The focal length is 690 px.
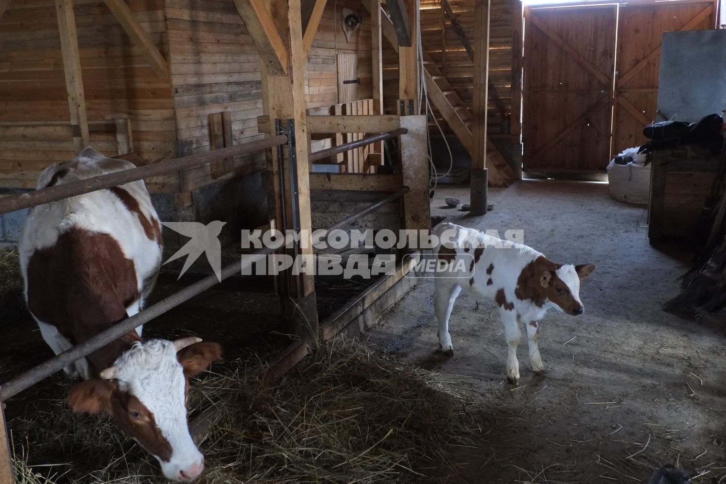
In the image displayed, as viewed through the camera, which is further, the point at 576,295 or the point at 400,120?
the point at 400,120

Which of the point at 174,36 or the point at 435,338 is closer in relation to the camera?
the point at 435,338

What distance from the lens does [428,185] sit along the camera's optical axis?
6.22 m

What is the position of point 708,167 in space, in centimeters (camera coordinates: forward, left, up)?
(703, -344, 74)

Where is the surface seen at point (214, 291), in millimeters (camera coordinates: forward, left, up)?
(5977, 1298, -427)

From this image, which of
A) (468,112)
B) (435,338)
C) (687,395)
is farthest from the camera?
(468,112)

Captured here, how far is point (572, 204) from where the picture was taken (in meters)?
9.70

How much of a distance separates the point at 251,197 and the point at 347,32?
158 inches

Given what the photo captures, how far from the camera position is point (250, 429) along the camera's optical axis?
340cm

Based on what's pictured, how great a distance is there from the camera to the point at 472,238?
4.50 metres

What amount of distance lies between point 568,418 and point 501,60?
9.31m

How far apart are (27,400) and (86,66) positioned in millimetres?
4017

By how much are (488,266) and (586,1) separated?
30.0ft

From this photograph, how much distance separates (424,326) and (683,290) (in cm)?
226

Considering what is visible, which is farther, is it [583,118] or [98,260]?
[583,118]

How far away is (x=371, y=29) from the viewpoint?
11349mm

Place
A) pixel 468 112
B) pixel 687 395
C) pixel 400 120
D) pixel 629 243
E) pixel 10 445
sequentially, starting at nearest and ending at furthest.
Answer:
pixel 10 445
pixel 687 395
pixel 400 120
pixel 629 243
pixel 468 112

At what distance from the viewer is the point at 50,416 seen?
11.7 ft

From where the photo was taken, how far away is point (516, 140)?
38.9 feet

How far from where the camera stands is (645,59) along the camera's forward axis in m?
11.7

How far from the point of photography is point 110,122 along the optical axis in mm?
6765

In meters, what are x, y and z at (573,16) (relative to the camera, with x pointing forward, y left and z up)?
(11.96, -3.57, 3.84)

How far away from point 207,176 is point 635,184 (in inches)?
230
